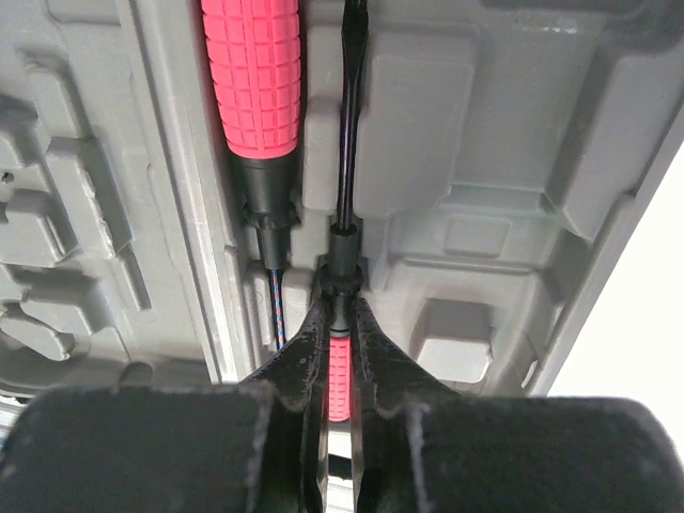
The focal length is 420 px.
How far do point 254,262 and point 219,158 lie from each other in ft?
0.131

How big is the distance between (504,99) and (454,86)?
14 mm

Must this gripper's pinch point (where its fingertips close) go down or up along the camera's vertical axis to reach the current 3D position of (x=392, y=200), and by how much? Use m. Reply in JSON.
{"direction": "up", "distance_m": 0.031}

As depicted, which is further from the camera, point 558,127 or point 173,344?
point 173,344

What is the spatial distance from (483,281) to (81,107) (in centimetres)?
12.5

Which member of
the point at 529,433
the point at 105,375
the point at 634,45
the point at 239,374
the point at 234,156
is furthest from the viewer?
the point at 105,375

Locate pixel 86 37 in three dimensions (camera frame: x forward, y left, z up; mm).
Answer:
(99, 62, 52)

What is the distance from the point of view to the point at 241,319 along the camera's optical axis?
0.139 m

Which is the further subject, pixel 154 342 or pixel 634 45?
pixel 154 342

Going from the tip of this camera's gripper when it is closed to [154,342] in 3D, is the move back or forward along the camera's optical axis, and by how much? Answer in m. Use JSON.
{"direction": "forward", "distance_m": 0.023}

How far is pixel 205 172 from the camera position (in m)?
0.107

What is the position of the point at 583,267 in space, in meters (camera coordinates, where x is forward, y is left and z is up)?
(0.123, -0.070, -0.003)

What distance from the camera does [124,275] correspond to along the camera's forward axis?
0.141 metres

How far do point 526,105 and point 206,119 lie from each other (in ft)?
0.247

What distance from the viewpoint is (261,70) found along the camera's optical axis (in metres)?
0.089

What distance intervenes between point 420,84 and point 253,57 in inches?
1.43

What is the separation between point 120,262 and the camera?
137 mm

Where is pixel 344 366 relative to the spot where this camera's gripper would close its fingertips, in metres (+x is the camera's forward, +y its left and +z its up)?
(0.001, -0.002, -0.023)

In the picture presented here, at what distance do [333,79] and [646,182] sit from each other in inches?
3.22

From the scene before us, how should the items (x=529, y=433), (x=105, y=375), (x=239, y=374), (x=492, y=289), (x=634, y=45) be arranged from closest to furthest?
1. (x=529, y=433)
2. (x=634, y=45)
3. (x=492, y=289)
4. (x=239, y=374)
5. (x=105, y=375)

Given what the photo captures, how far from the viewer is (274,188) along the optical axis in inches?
4.40

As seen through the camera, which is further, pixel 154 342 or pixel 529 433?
pixel 154 342

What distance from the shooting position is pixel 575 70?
9.1 centimetres

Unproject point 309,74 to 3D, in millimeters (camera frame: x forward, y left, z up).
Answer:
(98, 9, 43)

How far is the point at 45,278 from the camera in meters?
0.150

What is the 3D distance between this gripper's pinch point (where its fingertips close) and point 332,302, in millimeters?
19

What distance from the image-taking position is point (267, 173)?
10.8cm
